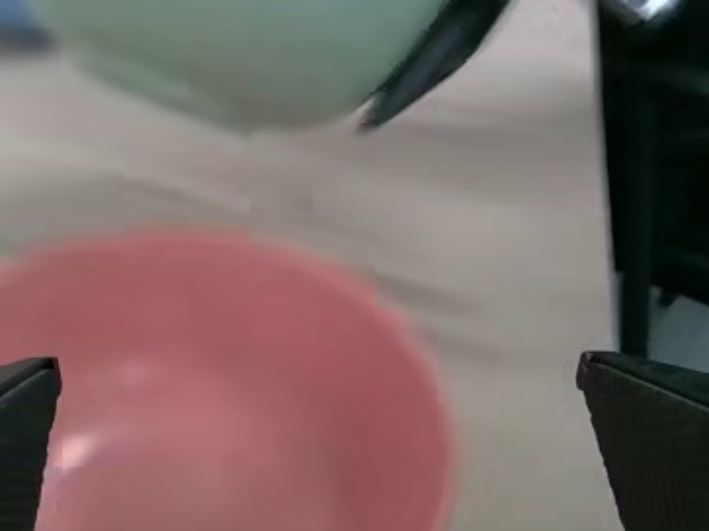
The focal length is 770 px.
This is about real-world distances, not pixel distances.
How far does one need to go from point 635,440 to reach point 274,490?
144 mm

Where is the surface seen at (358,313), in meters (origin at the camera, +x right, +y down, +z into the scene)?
(0.001, 0.014, 0.225)

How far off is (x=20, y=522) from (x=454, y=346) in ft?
0.69

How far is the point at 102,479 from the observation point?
0.21 m

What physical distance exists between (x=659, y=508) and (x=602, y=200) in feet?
0.97

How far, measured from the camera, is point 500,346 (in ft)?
0.93

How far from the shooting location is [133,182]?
32.4 cm

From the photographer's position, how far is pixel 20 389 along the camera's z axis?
3.24 inches

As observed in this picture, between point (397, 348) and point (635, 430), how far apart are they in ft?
0.42

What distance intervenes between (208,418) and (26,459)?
0.15m

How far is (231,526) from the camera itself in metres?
0.21

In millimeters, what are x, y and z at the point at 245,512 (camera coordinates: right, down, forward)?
(-31, 70, 213)

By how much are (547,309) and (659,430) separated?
0.722 ft

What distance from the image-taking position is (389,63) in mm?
198

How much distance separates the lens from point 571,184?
37.4 centimetres

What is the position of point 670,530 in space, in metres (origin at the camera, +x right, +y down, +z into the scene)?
(0.034, 0.028, 0.085)

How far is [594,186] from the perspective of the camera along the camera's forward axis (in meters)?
0.38

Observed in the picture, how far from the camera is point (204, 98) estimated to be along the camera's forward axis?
20.3 centimetres
